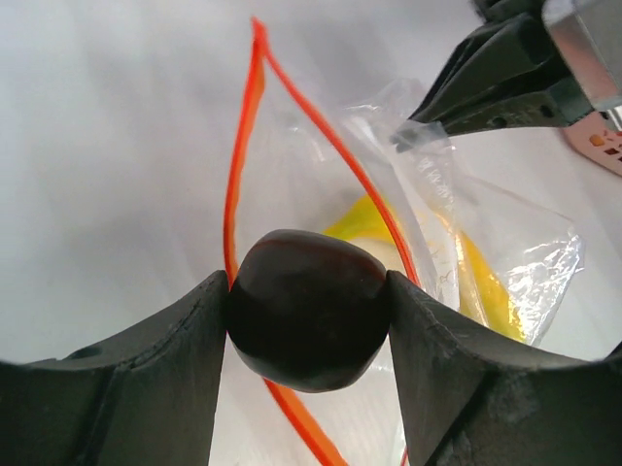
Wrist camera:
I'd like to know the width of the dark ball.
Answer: About 5.5 centimeters
